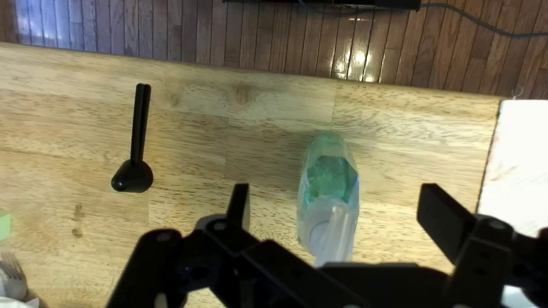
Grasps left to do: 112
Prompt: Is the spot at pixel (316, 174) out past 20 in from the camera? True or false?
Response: false

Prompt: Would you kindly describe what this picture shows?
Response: A black gripper is held over a wooden table with a clear and green bottle between its fingers and a black scoop lying to the left.

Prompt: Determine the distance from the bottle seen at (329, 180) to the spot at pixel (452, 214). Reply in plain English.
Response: The distance from the bottle seen at (329, 180) to the spot at pixel (452, 214) is 2.8 in.

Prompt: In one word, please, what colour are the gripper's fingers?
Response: Black

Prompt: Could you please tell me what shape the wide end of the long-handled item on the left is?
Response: Rounded, like a small bowl

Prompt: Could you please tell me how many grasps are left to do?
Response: There are 112 grasps left to do.

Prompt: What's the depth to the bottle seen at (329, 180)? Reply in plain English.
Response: Seen from the camera, the bottle seen at (329, 180) lies at a depth of 7.3 in.

